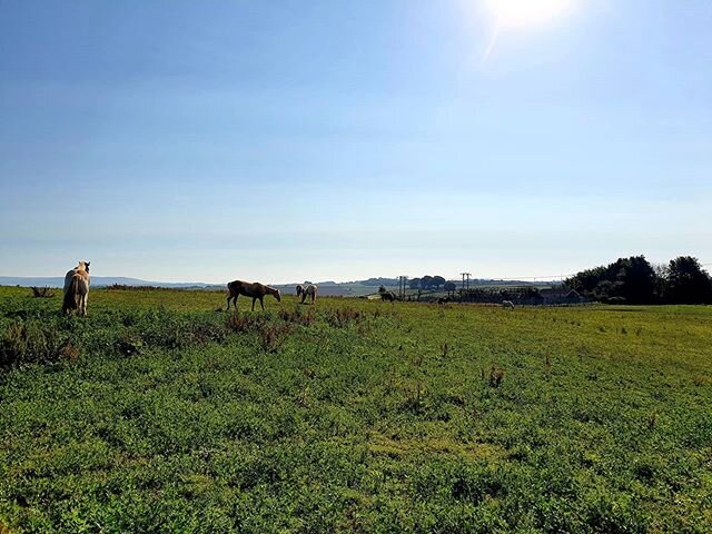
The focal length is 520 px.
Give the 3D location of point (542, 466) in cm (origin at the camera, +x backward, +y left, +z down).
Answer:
(-1077, -386, 414)

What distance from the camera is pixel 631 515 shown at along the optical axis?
8812 millimetres

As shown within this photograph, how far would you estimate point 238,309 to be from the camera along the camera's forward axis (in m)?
26.1

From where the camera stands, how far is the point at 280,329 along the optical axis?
68.1ft

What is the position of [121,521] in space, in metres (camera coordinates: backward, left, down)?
(-7.09, 3.20, 3.47)

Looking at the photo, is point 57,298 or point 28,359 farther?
point 57,298

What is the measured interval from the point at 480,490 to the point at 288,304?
23.8 metres

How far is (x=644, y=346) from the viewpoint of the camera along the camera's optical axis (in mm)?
27656

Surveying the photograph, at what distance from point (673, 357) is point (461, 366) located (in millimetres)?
12707

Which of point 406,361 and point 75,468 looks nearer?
point 75,468

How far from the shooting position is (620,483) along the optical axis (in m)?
10.2

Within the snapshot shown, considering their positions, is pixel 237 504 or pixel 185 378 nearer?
pixel 237 504

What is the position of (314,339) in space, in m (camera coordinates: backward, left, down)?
(-20.61, 1.65, 2.89)

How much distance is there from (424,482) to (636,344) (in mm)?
23285

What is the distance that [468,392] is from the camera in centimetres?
1612

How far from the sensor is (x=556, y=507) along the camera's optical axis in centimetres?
891

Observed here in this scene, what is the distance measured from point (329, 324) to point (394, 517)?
16.4 m

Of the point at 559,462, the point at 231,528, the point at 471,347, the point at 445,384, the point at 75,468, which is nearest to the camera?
the point at 231,528

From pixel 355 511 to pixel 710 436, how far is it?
10481 mm

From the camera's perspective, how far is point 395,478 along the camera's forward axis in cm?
969

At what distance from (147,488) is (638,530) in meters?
8.00

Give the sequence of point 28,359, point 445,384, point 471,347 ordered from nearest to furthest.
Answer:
1. point 28,359
2. point 445,384
3. point 471,347

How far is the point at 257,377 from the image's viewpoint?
50.1 feet
